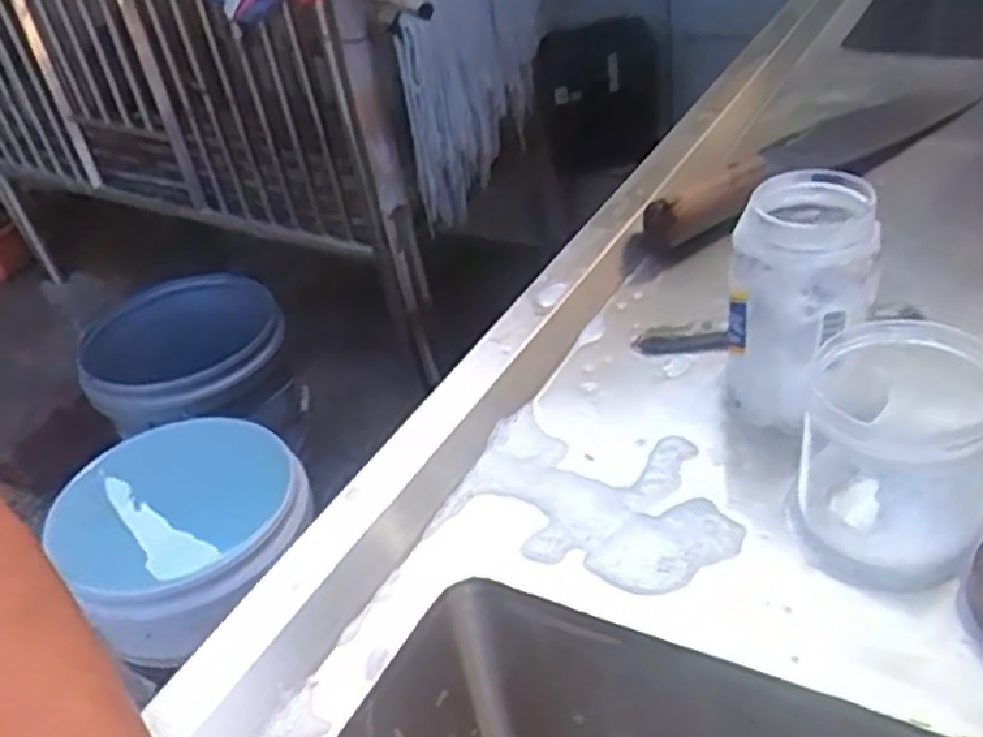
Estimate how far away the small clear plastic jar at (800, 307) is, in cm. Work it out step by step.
Edges: (811, 169), (790, 433)
Real size ~ 14.3 cm
Size in the image = sqrt((811 - 790)**2 + (433 - 169)**2) = 265 px
Focal length ~ 950 px
Depth = focal length * real size / size in the image = 950 * 14.3 / 265 = 51.3 cm
